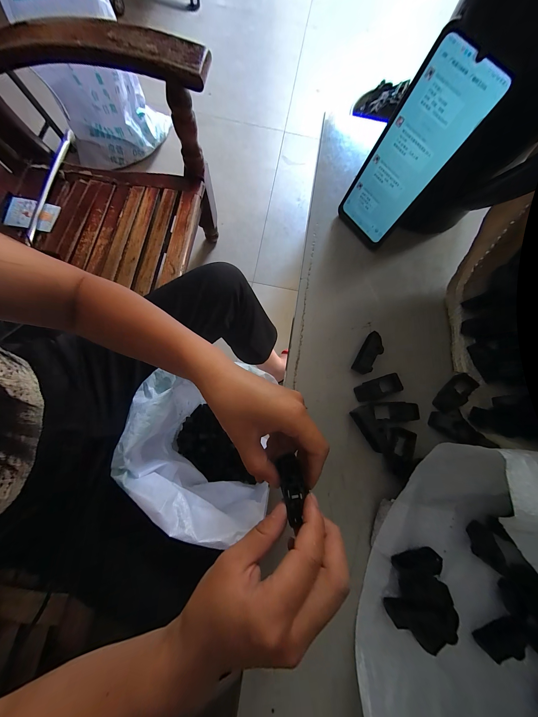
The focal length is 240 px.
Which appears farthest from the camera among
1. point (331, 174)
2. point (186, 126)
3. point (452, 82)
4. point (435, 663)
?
point (186, 126)

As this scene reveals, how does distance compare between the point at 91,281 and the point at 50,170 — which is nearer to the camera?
the point at 91,281

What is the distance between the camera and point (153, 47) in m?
0.439

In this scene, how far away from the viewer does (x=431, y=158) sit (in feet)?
0.774

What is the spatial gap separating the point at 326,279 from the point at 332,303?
0.113 ft

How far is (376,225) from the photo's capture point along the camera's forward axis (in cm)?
30.5

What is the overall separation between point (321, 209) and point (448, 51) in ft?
0.547

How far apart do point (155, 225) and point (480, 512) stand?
0.805 metres

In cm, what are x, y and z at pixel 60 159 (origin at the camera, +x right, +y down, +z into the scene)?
(-59.6, -57.1, 68.1)

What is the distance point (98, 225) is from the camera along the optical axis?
0.627 metres

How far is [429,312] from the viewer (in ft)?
1.023

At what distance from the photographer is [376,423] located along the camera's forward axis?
0.844 ft

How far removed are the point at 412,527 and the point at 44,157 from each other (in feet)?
3.886

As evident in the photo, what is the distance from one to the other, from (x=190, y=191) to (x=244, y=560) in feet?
2.583

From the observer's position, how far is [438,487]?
0.237 meters

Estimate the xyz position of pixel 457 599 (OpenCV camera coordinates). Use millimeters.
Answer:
(186, 237, 236)

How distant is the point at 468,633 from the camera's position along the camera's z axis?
0.237 metres

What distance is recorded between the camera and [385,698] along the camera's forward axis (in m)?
0.207

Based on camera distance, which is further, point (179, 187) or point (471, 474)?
point (179, 187)

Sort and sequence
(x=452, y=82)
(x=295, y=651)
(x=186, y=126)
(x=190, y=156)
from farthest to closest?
(x=190, y=156) > (x=186, y=126) > (x=452, y=82) > (x=295, y=651)

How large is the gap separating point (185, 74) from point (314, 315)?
21.50 inches

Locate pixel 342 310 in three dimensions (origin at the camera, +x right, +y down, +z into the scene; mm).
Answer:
(94, -62, 304)
